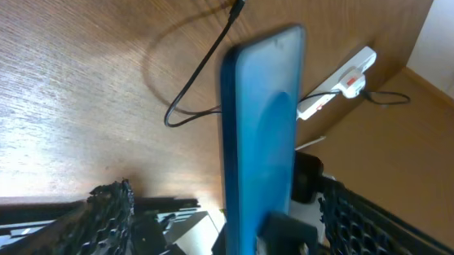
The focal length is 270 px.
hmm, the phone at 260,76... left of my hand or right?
right

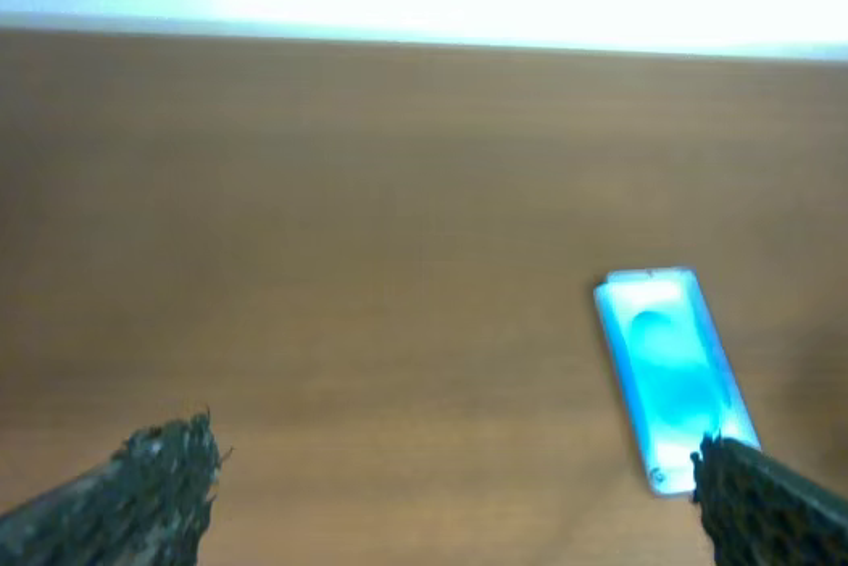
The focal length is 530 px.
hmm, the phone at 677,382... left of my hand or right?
right

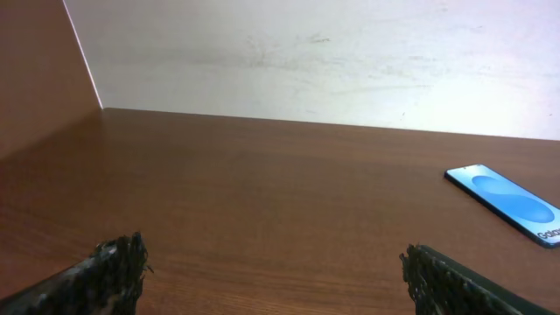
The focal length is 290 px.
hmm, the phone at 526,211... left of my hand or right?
right

